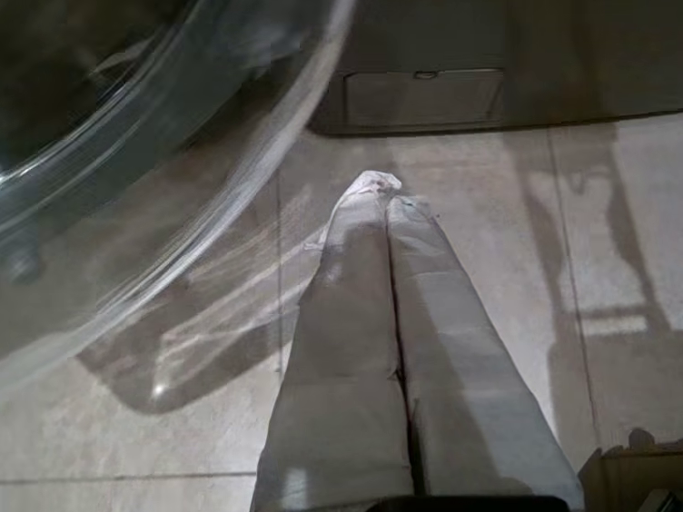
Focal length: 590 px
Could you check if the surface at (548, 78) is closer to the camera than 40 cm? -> nope
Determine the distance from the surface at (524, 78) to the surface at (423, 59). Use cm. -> 13 cm
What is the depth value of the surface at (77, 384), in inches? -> 26 in
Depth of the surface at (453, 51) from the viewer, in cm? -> 56 cm
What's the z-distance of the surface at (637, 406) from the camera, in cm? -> 65 cm
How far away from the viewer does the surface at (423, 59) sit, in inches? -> 23 in
